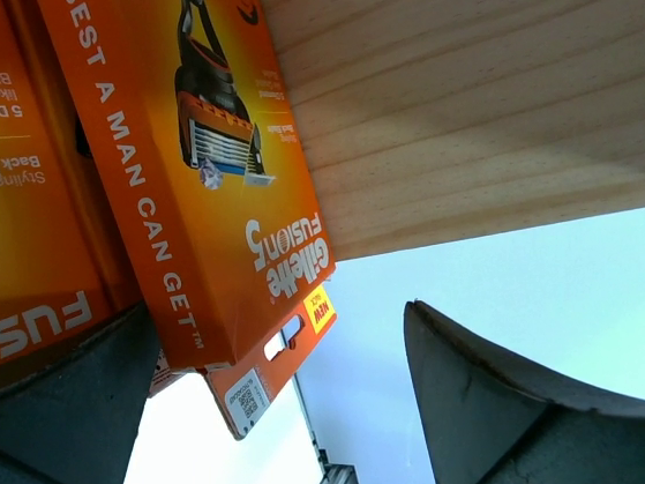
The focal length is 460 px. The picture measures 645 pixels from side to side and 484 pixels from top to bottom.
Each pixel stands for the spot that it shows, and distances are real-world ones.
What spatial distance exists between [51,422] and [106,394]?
2.2 cm

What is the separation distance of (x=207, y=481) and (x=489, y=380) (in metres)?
0.461

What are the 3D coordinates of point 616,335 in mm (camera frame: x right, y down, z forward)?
(317, 101, 495)

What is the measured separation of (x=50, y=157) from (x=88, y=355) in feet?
0.230

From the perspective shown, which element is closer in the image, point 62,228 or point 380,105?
point 62,228

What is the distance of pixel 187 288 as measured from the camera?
128 mm

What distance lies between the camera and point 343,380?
0.666m

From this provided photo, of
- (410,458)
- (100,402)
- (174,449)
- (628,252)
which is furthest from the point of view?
(410,458)

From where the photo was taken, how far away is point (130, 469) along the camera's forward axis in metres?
0.385

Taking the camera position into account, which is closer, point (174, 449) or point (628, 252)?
point (174, 449)

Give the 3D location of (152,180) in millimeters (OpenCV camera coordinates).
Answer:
(-47, -17, 124)

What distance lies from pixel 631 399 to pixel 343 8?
17.0 cm

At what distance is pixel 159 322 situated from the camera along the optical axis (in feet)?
0.426

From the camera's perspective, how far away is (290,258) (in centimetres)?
17.8

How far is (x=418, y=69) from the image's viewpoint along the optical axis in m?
0.178

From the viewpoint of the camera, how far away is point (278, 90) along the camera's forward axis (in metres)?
0.198

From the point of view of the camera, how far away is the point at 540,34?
15.8 cm

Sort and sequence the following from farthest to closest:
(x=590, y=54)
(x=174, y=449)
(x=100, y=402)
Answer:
1. (x=174, y=449)
2. (x=590, y=54)
3. (x=100, y=402)

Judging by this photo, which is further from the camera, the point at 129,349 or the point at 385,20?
the point at 385,20

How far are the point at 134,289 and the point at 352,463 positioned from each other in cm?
65.9

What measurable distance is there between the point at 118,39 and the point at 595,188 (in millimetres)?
162

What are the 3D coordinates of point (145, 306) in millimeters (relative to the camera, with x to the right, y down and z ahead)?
(-51, 19, 128)

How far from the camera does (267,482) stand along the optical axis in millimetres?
538
